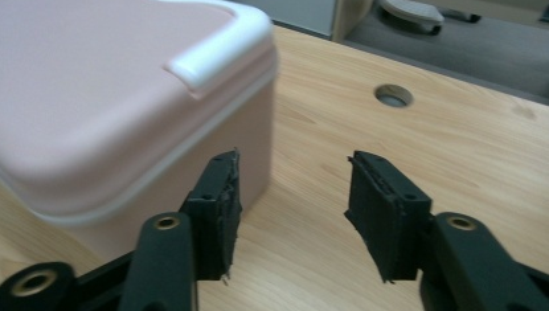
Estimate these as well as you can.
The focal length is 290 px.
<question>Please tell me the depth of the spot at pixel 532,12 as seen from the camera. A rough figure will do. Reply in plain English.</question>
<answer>The depth is 107 centimeters.</answer>
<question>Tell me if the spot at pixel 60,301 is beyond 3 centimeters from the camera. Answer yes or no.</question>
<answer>Yes</answer>
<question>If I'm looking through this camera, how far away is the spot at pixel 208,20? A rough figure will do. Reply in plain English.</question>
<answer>Looks like 18 centimeters.</answer>
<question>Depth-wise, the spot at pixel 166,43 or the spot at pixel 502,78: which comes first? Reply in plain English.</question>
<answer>The spot at pixel 166,43.</answer>
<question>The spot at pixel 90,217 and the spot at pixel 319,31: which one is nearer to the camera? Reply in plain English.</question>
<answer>Looks like the spot at pixel 90,217.</answer>
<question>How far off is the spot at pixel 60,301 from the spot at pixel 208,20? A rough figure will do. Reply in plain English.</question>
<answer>roughly 17 centimeters</answer>
